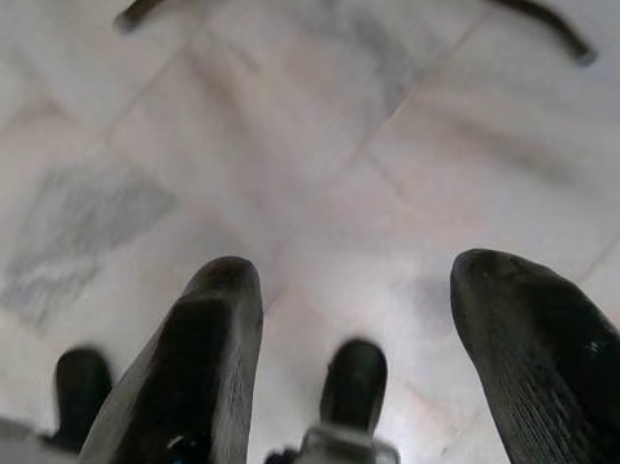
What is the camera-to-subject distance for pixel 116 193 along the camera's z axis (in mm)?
681

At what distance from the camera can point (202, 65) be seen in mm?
709

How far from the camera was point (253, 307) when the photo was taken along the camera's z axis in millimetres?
96

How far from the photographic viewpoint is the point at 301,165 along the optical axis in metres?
0.68

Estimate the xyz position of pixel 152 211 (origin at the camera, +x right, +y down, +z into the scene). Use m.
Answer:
(-0.204, -0.026, 0.676)

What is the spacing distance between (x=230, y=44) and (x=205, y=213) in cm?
23.6

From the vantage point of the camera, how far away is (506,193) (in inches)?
26.80

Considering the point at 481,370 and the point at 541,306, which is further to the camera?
the point at 481,370

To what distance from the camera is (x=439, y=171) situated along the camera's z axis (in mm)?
683

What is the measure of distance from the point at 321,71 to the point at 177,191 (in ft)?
0.81

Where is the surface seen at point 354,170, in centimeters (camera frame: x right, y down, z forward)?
(5.8, -8.0, 68.3)

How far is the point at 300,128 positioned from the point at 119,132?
24.0 centimetres

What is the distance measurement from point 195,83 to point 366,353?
0.42 metres

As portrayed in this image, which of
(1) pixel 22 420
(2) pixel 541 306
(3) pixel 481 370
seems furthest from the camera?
(1) pixel 22 420

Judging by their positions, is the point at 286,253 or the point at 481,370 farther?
the point at 286,253

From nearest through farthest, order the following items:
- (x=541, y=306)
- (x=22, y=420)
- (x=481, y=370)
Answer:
(x=541, y=306) < (x=481, y=370) < (x=22, y=420)

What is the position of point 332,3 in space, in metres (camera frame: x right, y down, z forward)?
(0.031, -0.314, 0.721)

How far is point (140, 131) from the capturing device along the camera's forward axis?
694 millimetres

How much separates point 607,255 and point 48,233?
71.9cm

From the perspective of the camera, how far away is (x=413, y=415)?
63.6 cm

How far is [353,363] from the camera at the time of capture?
0.63 meters

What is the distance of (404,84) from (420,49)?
0.183 feet

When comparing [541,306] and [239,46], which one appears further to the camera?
[239,46]
